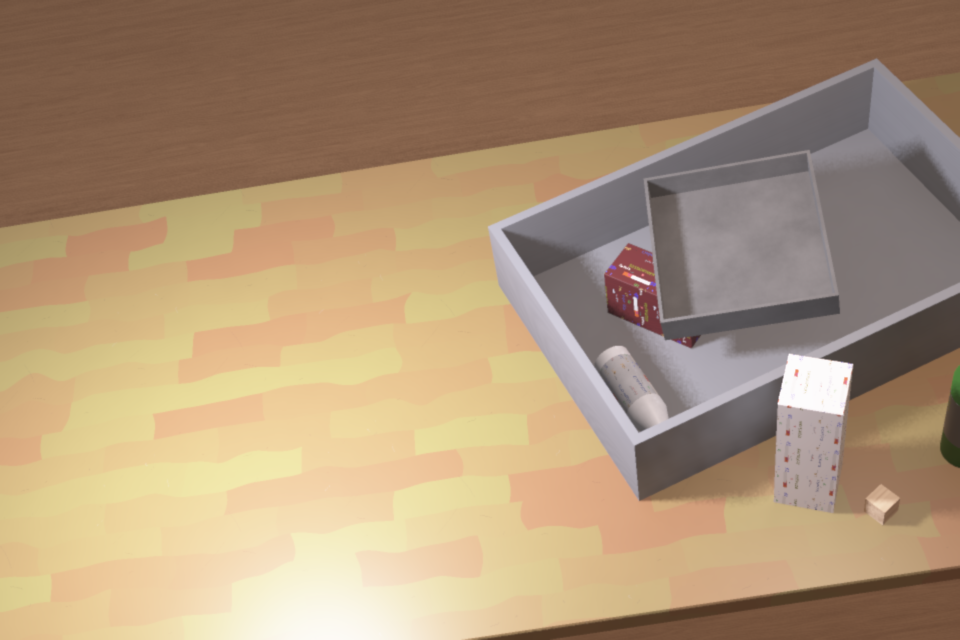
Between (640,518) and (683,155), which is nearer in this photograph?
(640,518)

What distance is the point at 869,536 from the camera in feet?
5.641

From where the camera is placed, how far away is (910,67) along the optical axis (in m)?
3.318

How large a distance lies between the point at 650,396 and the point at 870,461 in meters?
0.275

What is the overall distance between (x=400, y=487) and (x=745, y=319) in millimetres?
475

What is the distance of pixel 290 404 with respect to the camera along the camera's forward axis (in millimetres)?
1952

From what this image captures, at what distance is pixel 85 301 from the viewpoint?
2.119 metres

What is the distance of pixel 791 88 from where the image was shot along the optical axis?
3.325 m

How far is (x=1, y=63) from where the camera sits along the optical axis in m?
3.755

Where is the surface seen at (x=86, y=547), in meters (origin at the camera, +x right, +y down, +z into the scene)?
(-0.493, 0.285, 1.851)

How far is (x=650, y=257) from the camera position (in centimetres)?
192.1

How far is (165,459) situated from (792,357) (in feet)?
2.683

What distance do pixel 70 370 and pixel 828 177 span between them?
1.090m

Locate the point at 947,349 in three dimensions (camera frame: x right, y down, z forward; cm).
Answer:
(58.8, 3.7, 185.9)

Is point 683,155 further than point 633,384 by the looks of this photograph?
Yes

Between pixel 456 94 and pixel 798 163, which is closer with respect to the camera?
pixel 798 163

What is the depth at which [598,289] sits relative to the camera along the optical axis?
78.92 inches

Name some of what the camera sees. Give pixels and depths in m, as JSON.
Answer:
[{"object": "box", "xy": [811, 432], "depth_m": 1.632}, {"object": "bottle", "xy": [631, 388], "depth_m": 1.835}]
